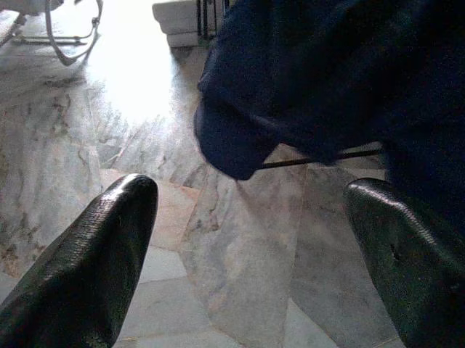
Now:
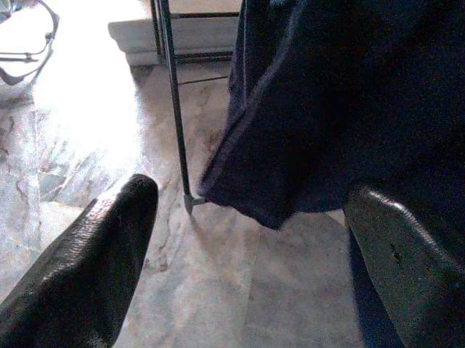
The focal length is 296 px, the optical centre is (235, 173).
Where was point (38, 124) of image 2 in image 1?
[92, 101]
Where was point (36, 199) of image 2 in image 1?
[96, 166]
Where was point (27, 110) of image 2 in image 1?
[81, 88]
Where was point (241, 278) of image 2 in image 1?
[287, 239]
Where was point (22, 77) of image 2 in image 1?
[74, 59]
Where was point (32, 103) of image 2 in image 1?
[84, 82]
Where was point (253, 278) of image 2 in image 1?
[299, 239]
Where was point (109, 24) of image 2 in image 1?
[153, 5]
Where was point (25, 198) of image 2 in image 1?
[86, 165]
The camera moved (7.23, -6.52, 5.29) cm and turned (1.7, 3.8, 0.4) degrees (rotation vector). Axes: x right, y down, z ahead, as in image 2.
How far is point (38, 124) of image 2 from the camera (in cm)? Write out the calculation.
Match in image 1: (92, 101)
Lens distortion: small
Corrected for the turn = (92, 101) rotated by (-1.7, -3.8, -0.4) degrees = (68, 109)
Parallax in x = 68 - 38 = 30 px
Pixels from centre = 68 - 235 = -167 px
Depth = (focal length · move right - pixels from centre · move ahead) / parallax = (296 · 7.23 - (-167) · 5.29) / 30 = (2140.08 - (-883.43)) / 30 = 3023.51 / 30 = 100.8 cm
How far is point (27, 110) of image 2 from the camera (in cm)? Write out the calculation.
Match in image 1: (81, 88)
Lens distortion: small
Corrected for the turn = (81, 88) rotated by (-1.7, -3.8, -0.4) degrees = (56, 96)
Parallax in x = 56 - 27 = 29 px
Pixels from centre = 56 - 235 = -179 px
Depth = (focal length · move right - pixels from centre · move ahead) / parallax = (296 · 7.23 - (-179) · 5.29) / 29 = (2140.08 - (-946.91)) / 29 = 3086.99 / 29 = 106.4 cm
